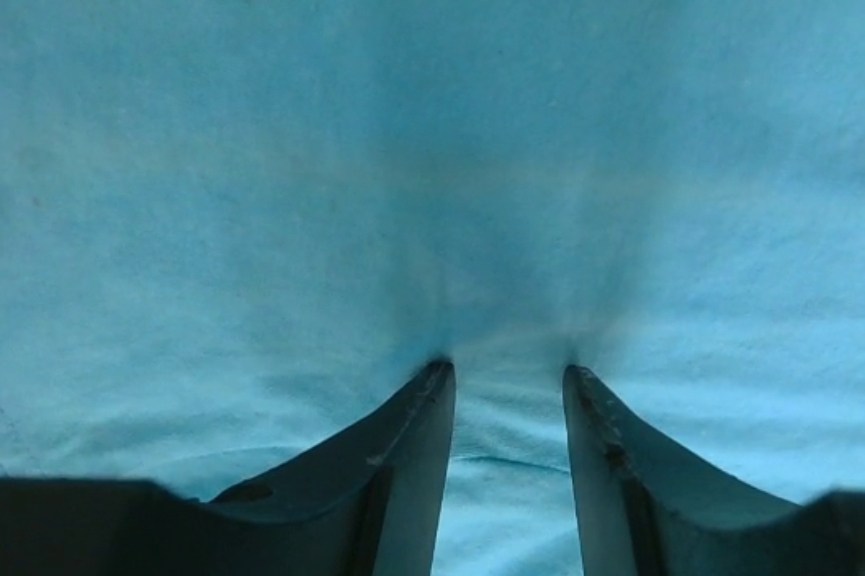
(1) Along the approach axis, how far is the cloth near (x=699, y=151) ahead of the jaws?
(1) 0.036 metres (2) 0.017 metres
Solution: 2
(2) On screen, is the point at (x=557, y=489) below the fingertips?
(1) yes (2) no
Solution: 1
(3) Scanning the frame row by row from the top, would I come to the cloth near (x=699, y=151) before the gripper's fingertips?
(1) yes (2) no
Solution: 1
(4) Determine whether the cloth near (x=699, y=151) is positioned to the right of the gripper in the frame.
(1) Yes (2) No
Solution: 1
